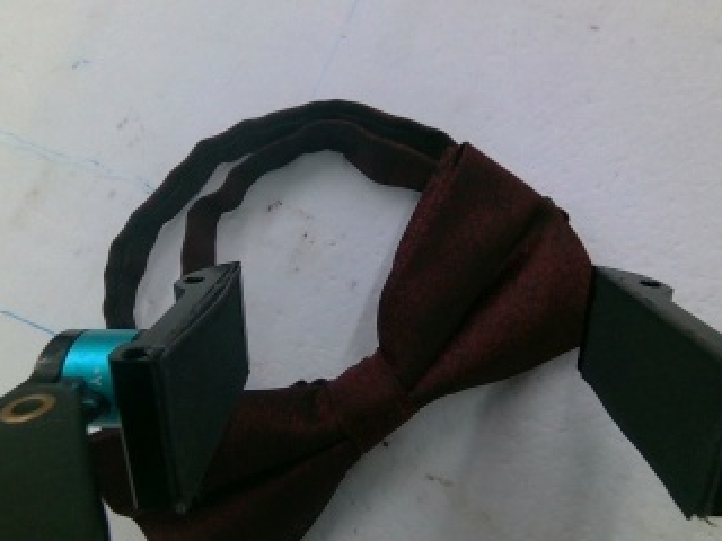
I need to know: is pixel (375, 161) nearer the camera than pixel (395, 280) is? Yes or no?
no

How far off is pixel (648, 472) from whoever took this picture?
5 inches

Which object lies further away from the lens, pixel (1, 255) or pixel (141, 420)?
pixel (1, 255)

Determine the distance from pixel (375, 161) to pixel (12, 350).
5 inches

